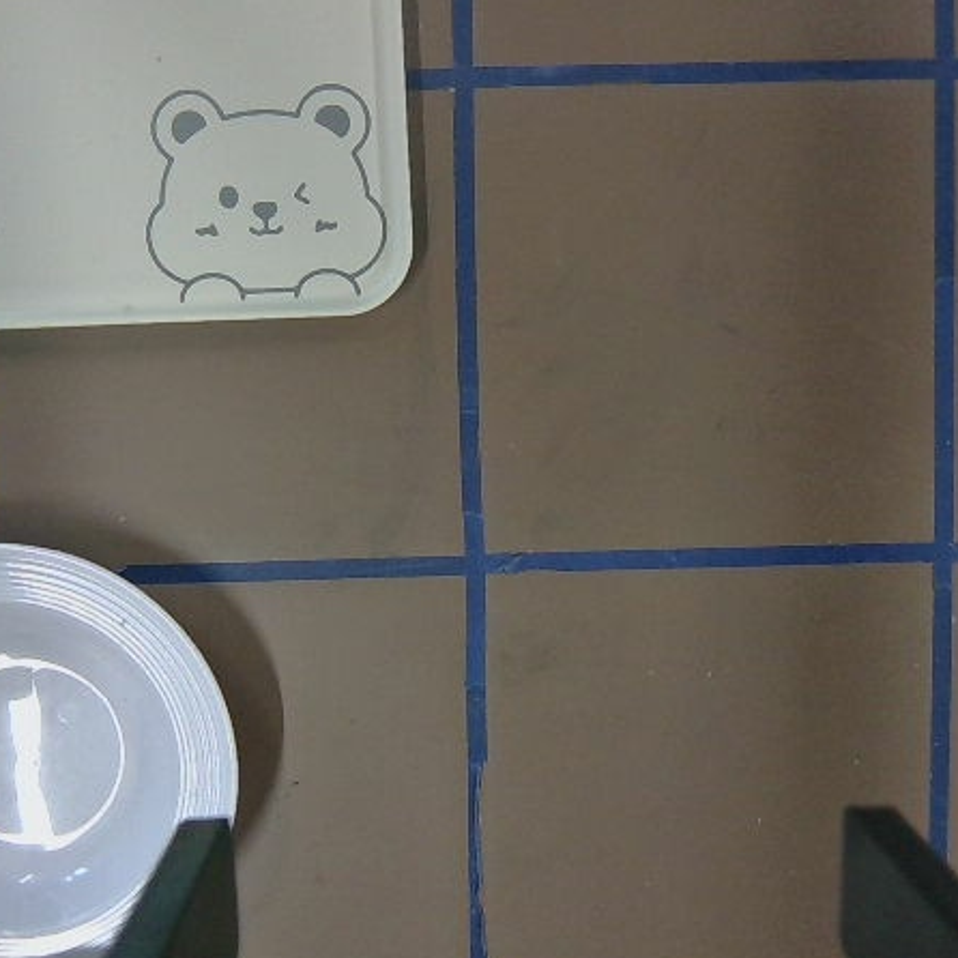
Query: By how much, and which way, is the white round plate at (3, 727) off to the side of the gripper? Use centimetres. Leave out the unit. Count right as positive.
Result: -24
Query: Would moving the gripper 70cm in its pointing direction leave it still before the white round plate?
Result: No
